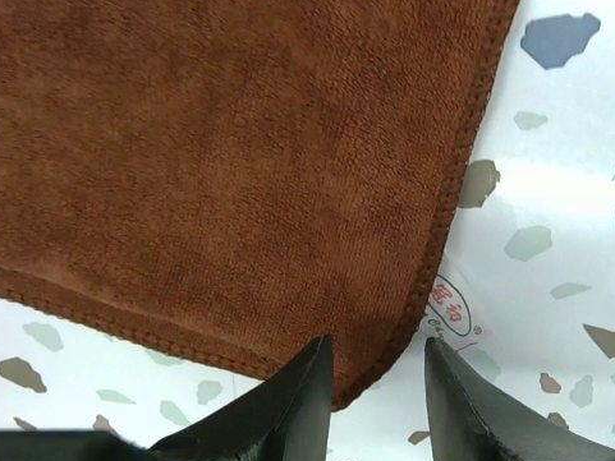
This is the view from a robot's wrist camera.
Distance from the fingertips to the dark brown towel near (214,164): 2.8 in.
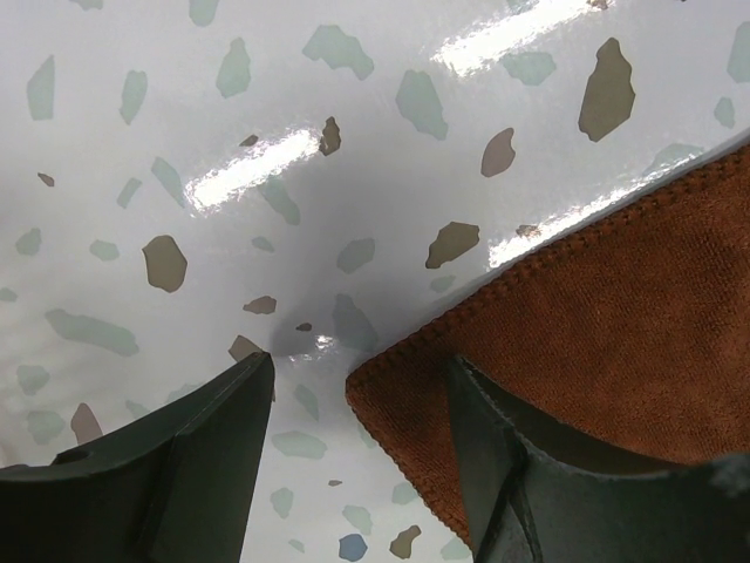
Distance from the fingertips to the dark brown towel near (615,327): 3.3 in.
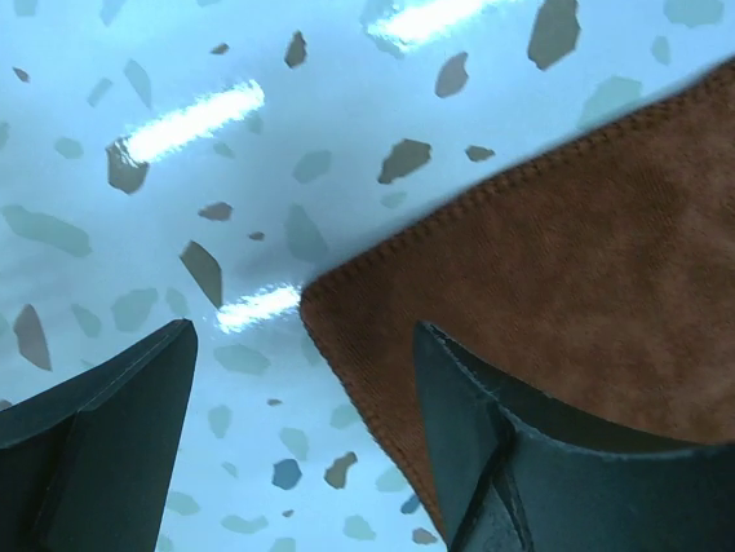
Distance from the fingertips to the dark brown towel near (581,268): 3.8 in.
